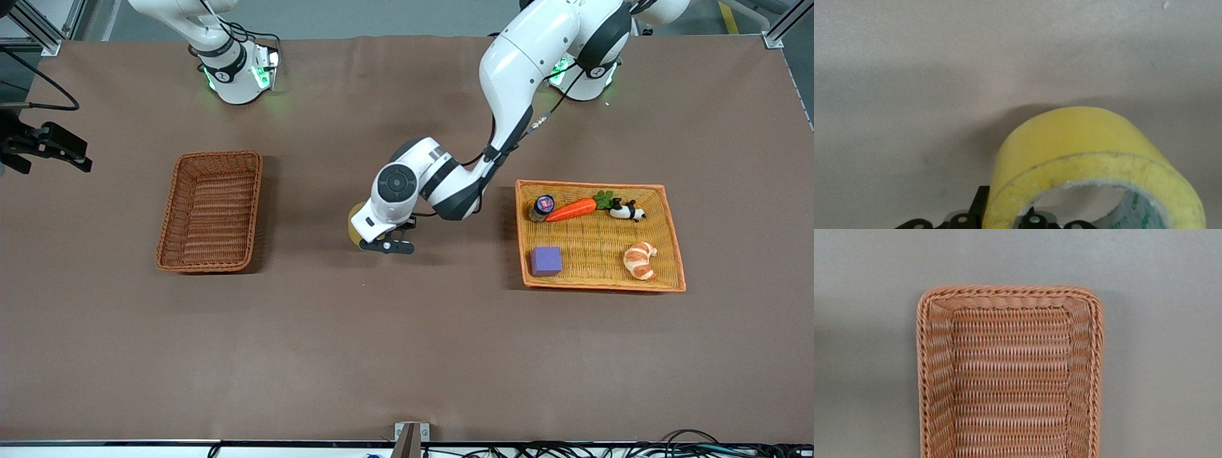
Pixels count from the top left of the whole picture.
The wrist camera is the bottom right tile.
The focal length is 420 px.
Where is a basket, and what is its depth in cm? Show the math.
Pixel: (1010, 406)
Opposite edges: (920, 407), (1099, 407)
Size in pixels = 1099 − 920 = 179 px
Real size ≈ 24.1 cm
Distance = focal length × real size / size in pixels = 420 × 24.1 / 179 = 56.5 cm
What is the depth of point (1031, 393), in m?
0.62
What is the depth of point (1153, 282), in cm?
61.0
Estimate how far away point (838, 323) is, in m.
0.60
